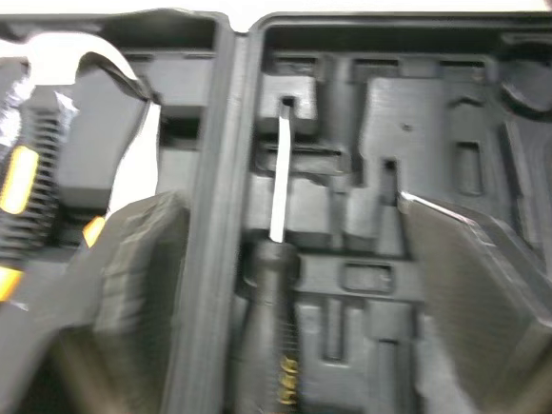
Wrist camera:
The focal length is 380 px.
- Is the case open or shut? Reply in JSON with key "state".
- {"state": "open"}
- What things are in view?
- A black tool case, a screwdriver, a hammer with a black and orange handle, and two dark gripper fingers.
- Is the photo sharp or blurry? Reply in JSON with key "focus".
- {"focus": "blurry"}
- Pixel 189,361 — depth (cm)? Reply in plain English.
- Looks like 13.9 cm.
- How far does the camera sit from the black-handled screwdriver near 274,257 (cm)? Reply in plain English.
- Approximately 15.6 cm.
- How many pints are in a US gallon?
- 8 pints
